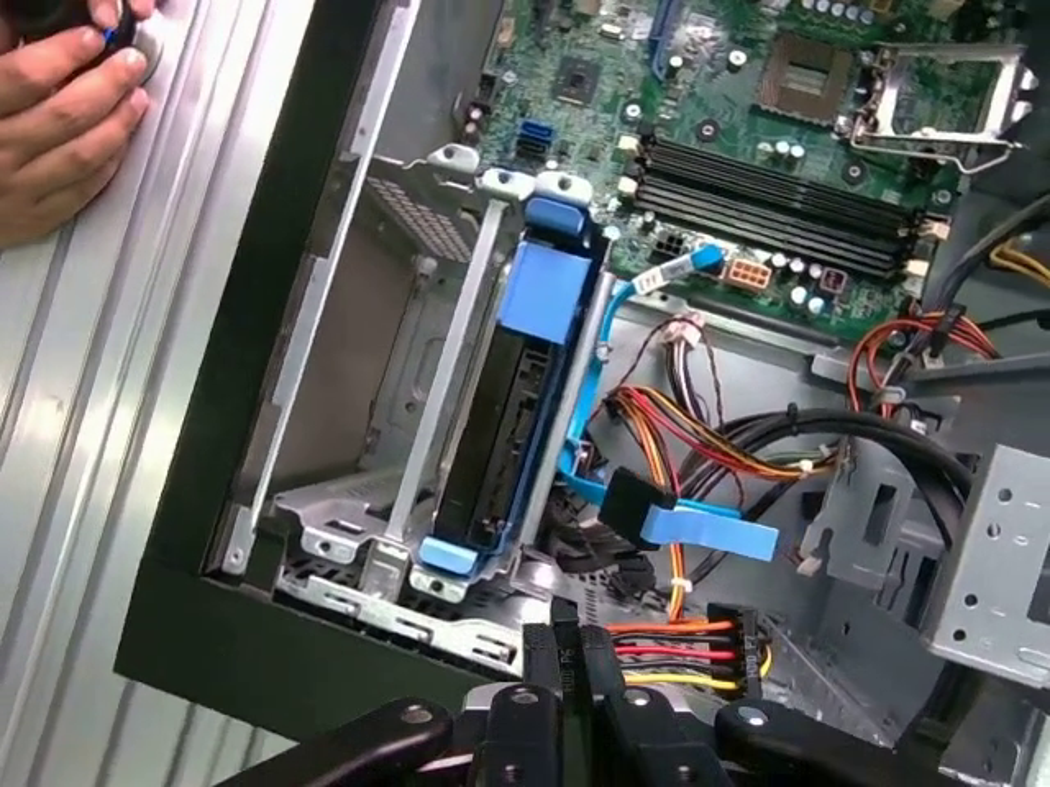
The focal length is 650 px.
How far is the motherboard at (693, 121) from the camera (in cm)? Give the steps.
True span ≈ 24.2 cm
Opposite edges: (485, 71), (959, 186)
Span in pixels = sqrt((959 - 485)^2 + (186 - 71)^2) = 488 px
Depth = focal length * true span / span in pixels = 650 * 24.2 / 488 = 32.2 cm
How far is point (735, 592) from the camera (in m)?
0.335
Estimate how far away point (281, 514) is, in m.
0.194
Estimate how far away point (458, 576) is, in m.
0.193
